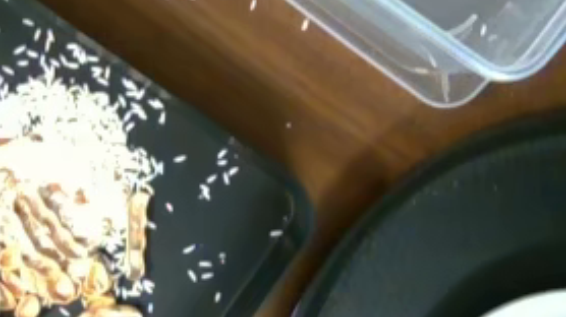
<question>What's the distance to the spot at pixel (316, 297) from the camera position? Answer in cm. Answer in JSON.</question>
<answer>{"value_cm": 37}</answer>
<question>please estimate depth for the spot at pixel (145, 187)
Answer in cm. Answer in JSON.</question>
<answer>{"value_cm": 37}</answer>
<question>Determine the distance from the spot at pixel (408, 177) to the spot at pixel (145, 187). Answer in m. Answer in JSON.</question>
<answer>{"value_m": 0.15}</answer>
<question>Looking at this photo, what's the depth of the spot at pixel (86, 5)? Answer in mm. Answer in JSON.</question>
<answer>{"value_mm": 375}</answer>
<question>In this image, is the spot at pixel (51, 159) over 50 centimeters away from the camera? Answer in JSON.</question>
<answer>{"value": false}</answer>
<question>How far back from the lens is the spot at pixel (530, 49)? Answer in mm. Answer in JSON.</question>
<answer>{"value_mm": 269}</answer>
